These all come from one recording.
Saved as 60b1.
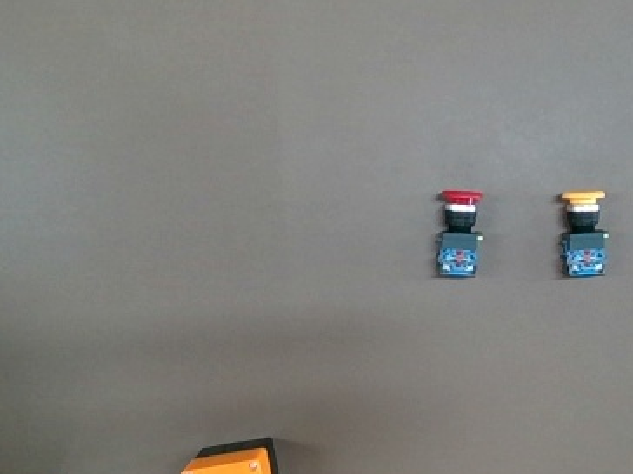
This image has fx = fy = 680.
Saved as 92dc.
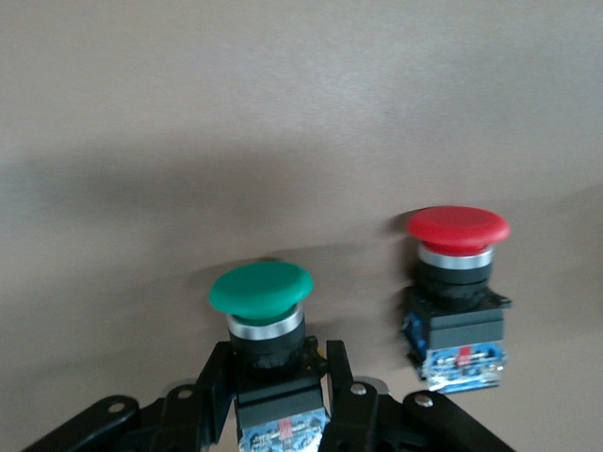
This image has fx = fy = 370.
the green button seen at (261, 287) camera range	12.9 centimeters.
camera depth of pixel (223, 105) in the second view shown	14.0 centimeters.
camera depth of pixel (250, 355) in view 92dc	12.8 centimeters.
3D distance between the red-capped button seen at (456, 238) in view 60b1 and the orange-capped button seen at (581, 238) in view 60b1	11.2 centimeters.
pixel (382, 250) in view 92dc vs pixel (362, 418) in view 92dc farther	Pixel (382, 250) in view 92dc.
